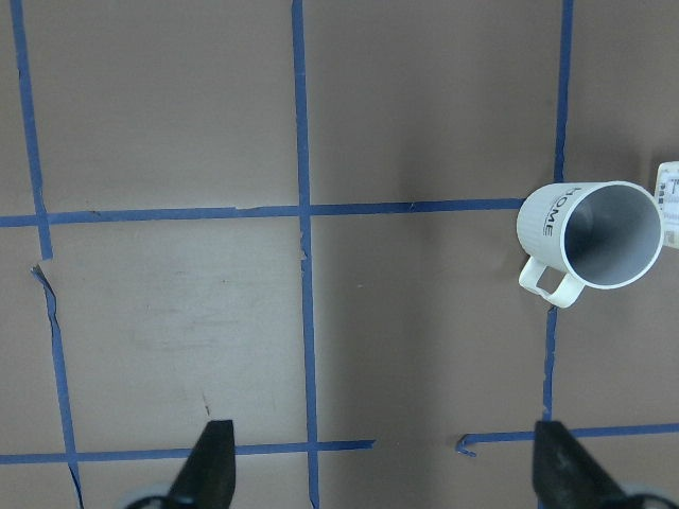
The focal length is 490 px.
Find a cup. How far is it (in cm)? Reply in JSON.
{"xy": [597, 232], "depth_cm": 45.3}
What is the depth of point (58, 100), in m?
0.429
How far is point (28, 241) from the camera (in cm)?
44.8
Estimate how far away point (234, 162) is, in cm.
44.5
